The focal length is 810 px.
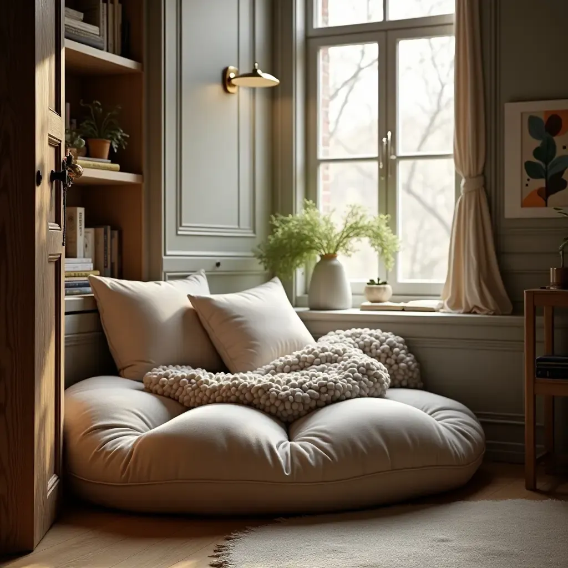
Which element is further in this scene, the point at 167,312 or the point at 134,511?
the point at 167,312

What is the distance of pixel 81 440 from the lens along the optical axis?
2.86 metres

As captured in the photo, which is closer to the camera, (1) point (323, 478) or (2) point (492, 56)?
(1) point (323, 478)

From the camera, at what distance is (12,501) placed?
7.98 ft

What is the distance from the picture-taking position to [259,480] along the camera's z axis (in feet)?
8.94

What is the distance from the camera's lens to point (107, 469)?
2781 millimetres

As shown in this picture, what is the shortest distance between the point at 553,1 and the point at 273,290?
6.31 feet

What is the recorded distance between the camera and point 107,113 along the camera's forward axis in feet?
12.1

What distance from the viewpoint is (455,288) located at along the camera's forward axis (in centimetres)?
398

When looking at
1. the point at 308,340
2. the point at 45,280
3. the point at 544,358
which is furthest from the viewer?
the point at 308,340

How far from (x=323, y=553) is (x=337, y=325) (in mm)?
1763

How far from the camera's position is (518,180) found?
393 cm

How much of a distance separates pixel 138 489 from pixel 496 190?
2300 mm

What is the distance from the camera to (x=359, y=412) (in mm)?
2990

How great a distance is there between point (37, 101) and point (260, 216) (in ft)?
6.86

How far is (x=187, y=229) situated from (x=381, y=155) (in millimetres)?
1211

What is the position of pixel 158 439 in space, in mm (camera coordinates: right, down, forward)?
(-430, 532, 2764)

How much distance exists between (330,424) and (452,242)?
57.7 inches

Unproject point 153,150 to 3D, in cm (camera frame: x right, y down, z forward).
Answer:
(-60, -62, 373)

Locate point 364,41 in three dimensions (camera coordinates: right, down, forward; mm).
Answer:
(443, -1340, 4461)

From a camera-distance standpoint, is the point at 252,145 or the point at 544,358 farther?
the point at 252,145

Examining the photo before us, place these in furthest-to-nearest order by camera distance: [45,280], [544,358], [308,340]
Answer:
[308,340] > [544,358] > [45,280]

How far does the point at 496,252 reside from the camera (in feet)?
13.1
